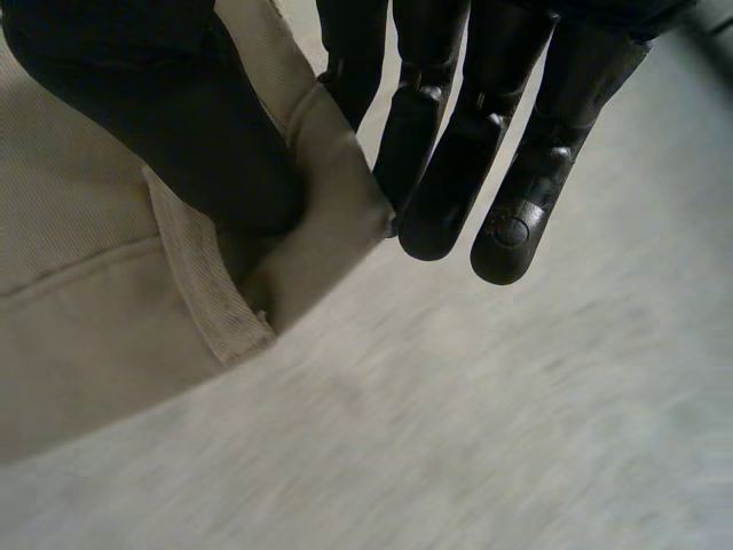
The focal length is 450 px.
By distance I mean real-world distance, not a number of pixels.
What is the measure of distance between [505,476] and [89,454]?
470 millimetres

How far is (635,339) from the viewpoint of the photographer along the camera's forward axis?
26.23 inches

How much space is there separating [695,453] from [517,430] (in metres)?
0.290

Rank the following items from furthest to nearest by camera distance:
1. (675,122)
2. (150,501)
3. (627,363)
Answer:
(675,122), (627,363), (150,501)

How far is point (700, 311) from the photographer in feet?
2.321

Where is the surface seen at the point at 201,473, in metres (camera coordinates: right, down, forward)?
(-0.168, 0.210, 0.466)

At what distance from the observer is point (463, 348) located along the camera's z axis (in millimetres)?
595

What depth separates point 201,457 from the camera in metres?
0.470

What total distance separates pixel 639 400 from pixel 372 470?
1.341 ft

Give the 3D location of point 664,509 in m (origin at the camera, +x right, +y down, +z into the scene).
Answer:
(0.412, 0.324, 0.608)

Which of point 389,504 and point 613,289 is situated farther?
point 613,289

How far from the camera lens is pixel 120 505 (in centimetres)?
43.6

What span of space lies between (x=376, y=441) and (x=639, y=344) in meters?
0.429

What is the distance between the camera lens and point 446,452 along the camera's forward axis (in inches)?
21.68

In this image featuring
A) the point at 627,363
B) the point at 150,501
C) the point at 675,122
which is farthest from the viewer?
the point at 675,122

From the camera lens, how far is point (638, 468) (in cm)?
61.4

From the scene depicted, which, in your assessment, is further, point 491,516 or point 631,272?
point 631,272

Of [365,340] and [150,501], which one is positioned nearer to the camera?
[150,501]

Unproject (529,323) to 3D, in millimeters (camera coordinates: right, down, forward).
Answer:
(233, 73, 629)

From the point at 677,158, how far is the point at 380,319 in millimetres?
633

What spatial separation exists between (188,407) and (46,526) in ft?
0.508

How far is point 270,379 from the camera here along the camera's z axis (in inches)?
20.28

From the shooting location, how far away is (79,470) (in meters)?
0.433
